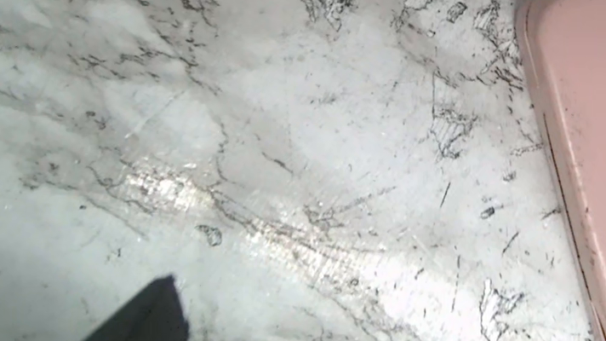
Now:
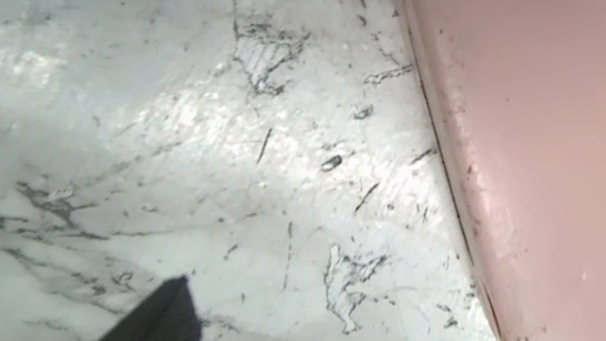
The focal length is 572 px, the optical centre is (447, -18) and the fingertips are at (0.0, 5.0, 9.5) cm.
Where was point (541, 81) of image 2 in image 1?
out of view
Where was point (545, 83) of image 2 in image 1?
out of view
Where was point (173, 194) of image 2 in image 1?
[387, 224]
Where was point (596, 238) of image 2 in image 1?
out of view
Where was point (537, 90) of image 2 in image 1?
out of view
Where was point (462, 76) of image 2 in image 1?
[579, 140]
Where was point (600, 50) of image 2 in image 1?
out of view
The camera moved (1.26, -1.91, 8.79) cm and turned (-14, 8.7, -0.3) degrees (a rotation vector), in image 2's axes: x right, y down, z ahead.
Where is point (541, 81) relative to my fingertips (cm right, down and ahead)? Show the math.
Match in image 1: out of view, so can't triangulate
Estimated depth ≈ 14.3 cm
Right of the camera ≈ 2.4 cm
Down from the camera ≈ 2.3 cm
Offset = (right, down, depth) − fingertips = (2.4, 2.3, 14.3) − (0.0, 5.0, 9.5) = (2.4, -2.7, 4.8) cm
Between the fingers? no
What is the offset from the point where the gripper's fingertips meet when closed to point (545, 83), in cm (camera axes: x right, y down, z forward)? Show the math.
Match in image 1: out of view, so can't triangulate
Estimated depth ≈ 14.4 cm
Right of the camera = (x − centre x) × depth ÷ focal length = (545 − 447) × 14.4 ÷ 572 = 2.5 cm
Down from the camera = (y − centre y) × depth ÷ focal length = (83 − (-18)) × 14.4 ÷ 572 = 2.5 cm
Offset = (right, down, depth) − fingertips = (2.5, 2.5, 14.4) − (0.0, 5.0, 9.5) = (2.5, -2.5, 4.9) cm
Between the fingers? no
